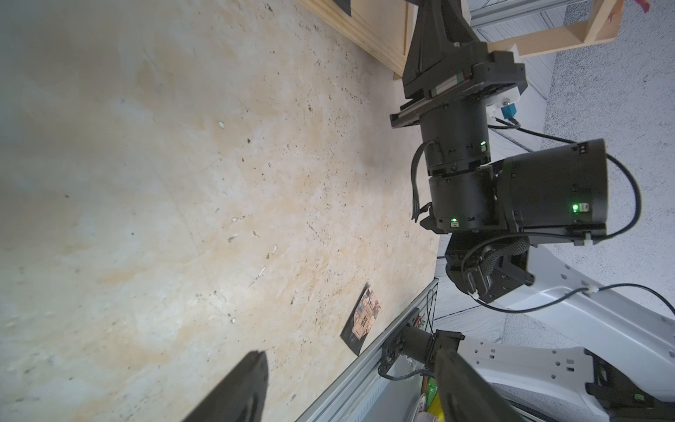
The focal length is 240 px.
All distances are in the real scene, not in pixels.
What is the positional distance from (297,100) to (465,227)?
0.186m

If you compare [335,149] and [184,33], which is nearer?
[184,33]

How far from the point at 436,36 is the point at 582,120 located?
63.4 centimetres

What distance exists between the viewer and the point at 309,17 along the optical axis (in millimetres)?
209

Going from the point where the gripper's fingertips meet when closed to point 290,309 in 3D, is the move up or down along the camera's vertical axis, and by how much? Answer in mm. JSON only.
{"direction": "down", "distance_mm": 34}

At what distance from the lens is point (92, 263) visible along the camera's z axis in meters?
0.123

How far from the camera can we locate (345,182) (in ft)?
0.965

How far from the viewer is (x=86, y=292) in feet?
0.402

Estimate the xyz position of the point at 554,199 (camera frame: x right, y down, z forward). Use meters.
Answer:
(0.147, -0.016, 0.166)

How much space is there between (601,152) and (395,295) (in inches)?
15.65

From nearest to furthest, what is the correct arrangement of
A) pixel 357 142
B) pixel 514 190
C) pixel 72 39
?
1. pixel 72 39
2. pixel 514 190
3. pixel 357 142

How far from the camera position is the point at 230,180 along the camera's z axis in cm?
17.6

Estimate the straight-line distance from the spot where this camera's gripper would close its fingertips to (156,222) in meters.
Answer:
0.134

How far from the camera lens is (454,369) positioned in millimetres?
79

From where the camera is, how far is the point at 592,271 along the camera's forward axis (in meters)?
0.572

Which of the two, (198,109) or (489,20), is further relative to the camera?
(489,20)

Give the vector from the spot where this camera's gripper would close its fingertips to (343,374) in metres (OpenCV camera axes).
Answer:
(-0.004, 0.168, 0.270)

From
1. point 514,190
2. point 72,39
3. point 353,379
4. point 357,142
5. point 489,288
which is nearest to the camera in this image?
point 72,39

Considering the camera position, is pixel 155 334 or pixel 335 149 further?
pixel 335 149

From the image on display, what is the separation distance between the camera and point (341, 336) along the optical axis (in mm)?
340

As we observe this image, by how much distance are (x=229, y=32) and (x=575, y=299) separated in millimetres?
368

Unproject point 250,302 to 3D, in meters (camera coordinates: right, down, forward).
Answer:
(-0.083, 0.065, 0.207)

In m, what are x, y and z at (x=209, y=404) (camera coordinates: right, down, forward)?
(-0.037, 0.046, 0.064)

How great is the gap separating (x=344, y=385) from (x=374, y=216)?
9.80 inches

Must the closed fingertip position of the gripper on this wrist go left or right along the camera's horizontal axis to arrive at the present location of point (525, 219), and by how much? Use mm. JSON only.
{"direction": "right", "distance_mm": 140}

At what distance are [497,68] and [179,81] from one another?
20.8 cm

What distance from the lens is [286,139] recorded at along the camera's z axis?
21.1cm
